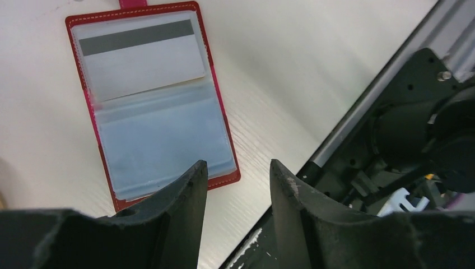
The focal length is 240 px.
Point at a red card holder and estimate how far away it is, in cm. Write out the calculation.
Pixel: (151, 101)
Opposite edges: (90, 113), (216, 81)
Size in pixels = √((216 - 90)² + (113 - 81)²) = 130 px
Actual size ≈ 10.2 cm
Distance from the camera = focal length · actual size / size in pixels = 240 · 10.2 / 130 = 18.8 cm
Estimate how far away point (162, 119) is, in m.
0.190
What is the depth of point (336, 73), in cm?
23.4
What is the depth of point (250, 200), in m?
0.213
